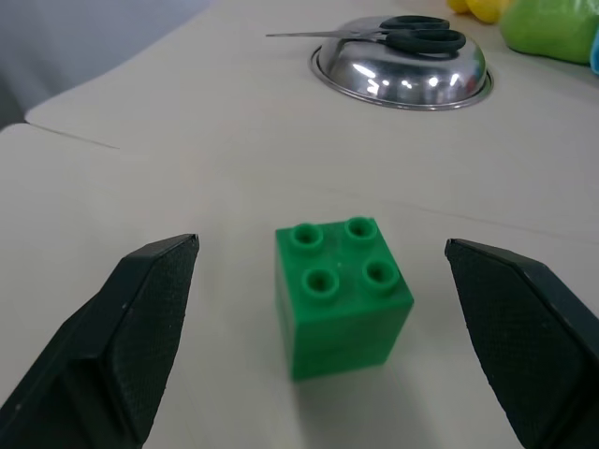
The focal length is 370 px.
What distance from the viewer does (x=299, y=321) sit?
100mm

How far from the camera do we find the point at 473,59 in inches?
10.88

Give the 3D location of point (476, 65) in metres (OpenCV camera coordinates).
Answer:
(0.134, -0.121, 0.275)

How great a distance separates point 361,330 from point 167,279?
0.059m

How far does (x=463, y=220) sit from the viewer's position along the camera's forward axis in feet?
0.579

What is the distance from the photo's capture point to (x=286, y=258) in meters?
0.115

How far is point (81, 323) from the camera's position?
60 mm

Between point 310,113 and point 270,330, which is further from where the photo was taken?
point 310,113

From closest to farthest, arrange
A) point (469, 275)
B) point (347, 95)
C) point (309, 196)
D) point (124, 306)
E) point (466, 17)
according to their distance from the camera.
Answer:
point (124, 306), point (469, 275), point (309, 196), point (347, 95), point (466, 17)

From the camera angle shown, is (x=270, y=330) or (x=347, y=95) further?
(x=347, y=95)

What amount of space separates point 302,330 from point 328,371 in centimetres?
3.0

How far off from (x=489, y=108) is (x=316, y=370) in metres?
0.231

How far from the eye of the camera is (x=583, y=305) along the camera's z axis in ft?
0.211

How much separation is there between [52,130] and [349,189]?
192mm

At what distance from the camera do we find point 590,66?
30.9cm

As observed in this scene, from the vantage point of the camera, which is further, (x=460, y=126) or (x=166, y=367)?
(x=460, y=126)

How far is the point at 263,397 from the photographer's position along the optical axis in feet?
0.387

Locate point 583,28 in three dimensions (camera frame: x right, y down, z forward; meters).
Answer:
(0.240, -0.166, 0.307)

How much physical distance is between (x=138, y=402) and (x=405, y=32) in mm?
307

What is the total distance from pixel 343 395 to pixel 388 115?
19.0cm

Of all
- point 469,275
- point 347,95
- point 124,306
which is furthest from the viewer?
point 347,95

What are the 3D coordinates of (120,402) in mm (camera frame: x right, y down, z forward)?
(-30, 30, 61)

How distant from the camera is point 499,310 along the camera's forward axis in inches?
3.05
